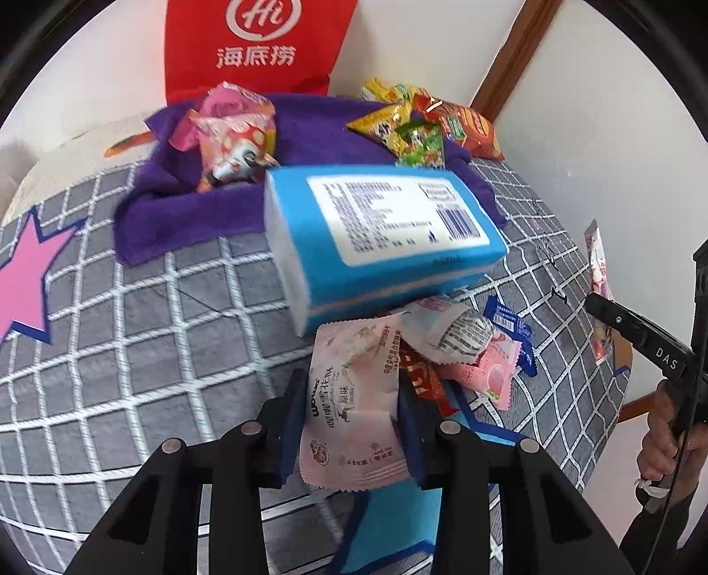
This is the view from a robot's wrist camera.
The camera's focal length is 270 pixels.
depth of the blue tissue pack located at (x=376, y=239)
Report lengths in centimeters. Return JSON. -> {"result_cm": 13.5}
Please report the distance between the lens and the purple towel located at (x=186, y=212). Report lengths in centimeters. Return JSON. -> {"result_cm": 14.6}
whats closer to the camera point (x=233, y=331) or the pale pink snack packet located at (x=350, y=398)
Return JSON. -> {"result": "pale pink snack packet located at (x=350, y=398)"}
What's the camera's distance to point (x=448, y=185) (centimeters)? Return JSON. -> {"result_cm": 18.2}
